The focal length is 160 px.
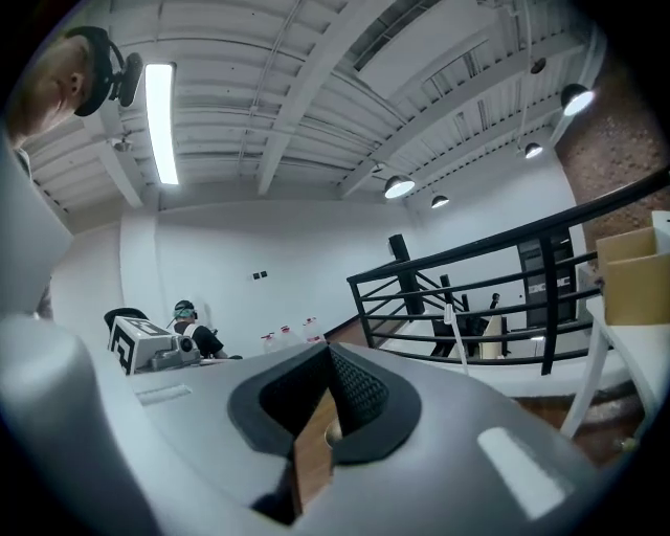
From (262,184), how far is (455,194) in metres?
5.652

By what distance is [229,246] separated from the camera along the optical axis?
6.998 ft

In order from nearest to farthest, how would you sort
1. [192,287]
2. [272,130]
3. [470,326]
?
1. [272,130]
2. [192,287]
3. [470,326]

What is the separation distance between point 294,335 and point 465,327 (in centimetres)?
475.4

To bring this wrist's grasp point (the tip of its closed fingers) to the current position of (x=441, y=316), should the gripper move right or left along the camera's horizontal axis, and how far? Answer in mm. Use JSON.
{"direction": "right", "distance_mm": 751}

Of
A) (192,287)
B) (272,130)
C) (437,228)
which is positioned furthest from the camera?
(437,228)

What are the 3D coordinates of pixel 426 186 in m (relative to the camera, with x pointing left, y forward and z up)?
(-3.446, 4.813, 2.816)

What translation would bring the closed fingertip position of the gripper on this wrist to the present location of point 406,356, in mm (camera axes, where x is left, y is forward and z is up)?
(-641, 1027, -705)

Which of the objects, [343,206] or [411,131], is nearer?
[411,131]

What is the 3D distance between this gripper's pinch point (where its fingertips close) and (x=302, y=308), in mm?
2630

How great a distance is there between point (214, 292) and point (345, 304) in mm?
2317

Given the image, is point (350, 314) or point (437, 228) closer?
point (350, 314)

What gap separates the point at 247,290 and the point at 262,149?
6.817 ft

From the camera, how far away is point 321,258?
3003mm

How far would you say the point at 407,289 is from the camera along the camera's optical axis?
2022mm

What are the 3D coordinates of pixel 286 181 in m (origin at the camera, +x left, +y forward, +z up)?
(0.857, 2.815, 1.634)

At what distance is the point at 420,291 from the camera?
1008mm

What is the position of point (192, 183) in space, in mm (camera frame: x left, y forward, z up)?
(2164, 1837, 1281)

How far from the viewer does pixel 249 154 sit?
1863 millimetres

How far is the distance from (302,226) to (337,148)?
5.009 feet

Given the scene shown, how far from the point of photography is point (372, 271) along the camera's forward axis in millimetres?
1298

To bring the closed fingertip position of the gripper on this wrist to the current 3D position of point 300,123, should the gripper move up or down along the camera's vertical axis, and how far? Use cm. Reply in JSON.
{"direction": "up", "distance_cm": 192.5}

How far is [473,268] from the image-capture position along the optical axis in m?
4.085

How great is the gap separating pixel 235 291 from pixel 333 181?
2.985m

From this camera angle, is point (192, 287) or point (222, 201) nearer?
point (192, 287)

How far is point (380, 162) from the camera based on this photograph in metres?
2.205

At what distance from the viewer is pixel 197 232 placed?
1875 mm
